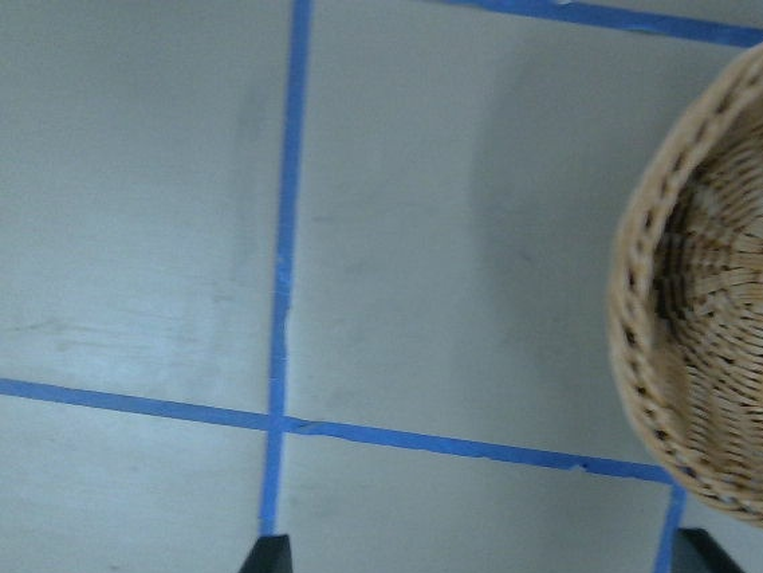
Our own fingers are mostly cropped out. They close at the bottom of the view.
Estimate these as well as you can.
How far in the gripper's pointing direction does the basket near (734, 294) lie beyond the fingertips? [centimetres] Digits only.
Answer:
17.2
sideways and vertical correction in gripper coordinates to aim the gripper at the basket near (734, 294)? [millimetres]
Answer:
right by 145, then up by 53
